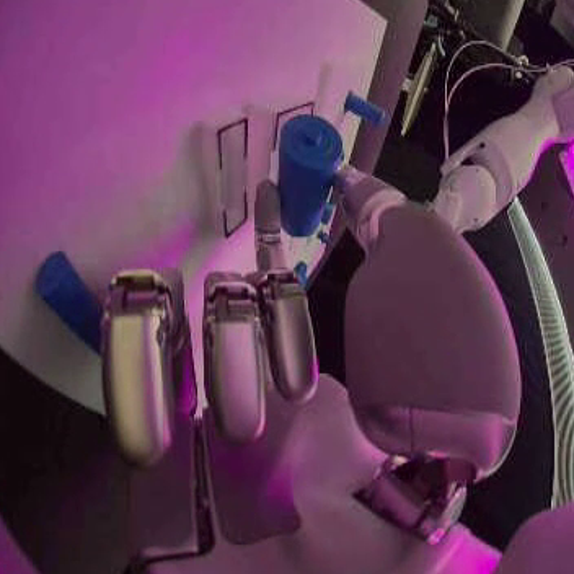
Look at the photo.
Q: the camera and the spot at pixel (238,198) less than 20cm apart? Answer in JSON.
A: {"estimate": true}
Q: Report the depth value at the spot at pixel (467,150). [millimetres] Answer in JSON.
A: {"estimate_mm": 245}
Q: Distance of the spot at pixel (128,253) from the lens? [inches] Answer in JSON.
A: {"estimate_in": 3.4}
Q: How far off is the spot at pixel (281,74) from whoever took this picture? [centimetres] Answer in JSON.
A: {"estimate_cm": 10.6}
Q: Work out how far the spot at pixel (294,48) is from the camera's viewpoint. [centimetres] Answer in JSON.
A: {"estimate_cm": 10.0}
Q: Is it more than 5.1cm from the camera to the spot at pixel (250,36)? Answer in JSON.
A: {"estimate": true}
